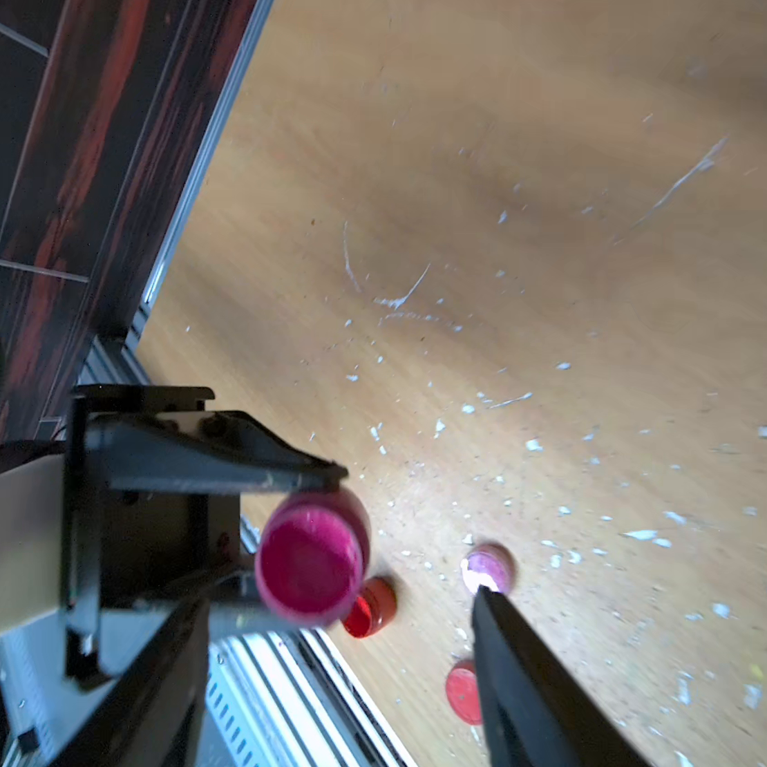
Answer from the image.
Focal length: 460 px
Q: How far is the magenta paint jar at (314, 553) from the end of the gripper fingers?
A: about 3.5 cm
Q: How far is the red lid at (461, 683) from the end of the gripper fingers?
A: about 28.6 cm
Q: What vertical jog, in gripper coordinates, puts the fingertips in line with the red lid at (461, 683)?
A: down 23.9 cm
